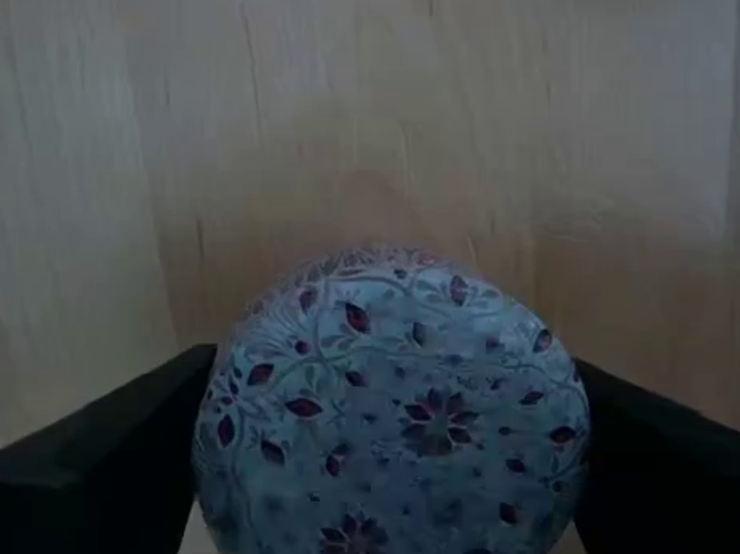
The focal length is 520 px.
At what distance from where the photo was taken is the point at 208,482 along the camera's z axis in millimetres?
76

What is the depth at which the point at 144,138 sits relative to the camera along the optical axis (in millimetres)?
112

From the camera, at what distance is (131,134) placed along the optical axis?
0.366 feet

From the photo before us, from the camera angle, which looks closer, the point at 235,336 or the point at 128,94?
the point at 235,336

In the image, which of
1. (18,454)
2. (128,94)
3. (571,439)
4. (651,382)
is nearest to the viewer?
(18,454)

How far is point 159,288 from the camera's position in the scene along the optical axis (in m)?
0.119

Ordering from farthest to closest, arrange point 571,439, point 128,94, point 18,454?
1. point 128,94
2. point 571,439
3. point 18,454

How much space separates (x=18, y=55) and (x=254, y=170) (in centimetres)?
5.7

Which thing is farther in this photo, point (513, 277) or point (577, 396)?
point (513, 277)

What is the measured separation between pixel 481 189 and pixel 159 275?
0.076 metres

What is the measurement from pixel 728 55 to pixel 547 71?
0.037 meters

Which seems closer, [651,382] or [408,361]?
[408,361]

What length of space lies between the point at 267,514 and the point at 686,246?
107 millimetres

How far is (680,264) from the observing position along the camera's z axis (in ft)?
0.407

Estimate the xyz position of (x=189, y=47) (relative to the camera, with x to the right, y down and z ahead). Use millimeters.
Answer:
(-39, -49, 108)

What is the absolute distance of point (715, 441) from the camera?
0.071 m

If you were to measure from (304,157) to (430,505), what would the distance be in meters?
0.075

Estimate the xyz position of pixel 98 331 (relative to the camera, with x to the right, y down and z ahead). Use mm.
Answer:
(-66, 13, 120)

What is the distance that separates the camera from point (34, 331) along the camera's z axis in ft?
0.392

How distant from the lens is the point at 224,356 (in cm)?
7.6

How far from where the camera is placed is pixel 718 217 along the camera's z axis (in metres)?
0.122

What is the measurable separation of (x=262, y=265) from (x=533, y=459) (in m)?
0.070

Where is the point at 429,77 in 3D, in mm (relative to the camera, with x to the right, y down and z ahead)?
(12, -43, 113)
